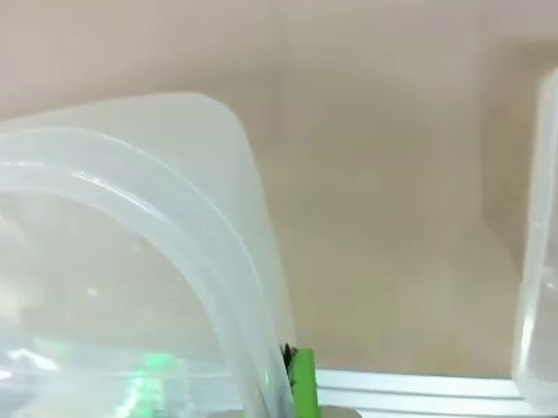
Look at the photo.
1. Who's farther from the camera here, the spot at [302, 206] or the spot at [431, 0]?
spot at [302, 206]
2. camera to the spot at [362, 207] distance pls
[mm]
339
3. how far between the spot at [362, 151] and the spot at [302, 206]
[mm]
57
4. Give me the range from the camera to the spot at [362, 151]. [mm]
325
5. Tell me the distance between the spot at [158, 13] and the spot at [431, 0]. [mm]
177
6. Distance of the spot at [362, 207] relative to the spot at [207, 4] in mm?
170
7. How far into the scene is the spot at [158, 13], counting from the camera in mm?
323
